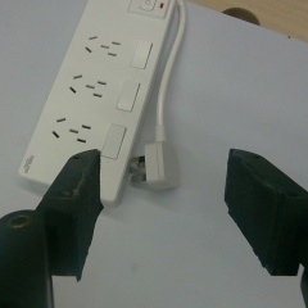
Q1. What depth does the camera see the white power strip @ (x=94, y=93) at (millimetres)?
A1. The depth is 244 mm.

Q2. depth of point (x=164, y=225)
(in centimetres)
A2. Somewhere near 23.7 cm.

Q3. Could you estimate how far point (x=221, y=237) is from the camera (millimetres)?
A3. Roughly 235 mm from the viewpoint.

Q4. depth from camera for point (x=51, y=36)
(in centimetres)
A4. About 29.0 cm from the camera.

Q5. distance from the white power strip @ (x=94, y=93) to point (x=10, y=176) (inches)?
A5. Around 4.2 in.

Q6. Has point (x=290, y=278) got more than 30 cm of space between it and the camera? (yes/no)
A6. no

